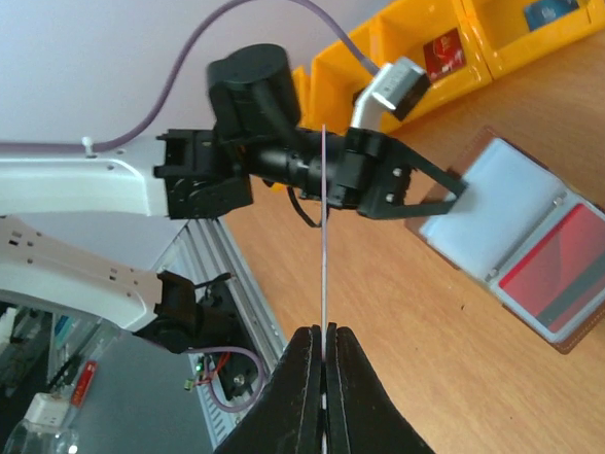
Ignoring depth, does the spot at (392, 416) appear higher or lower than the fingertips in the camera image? lower
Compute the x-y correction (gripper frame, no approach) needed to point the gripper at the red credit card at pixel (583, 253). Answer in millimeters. right by 174, down by 75
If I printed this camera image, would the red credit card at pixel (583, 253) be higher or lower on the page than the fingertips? higher
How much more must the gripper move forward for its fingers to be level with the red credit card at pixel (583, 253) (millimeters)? 158
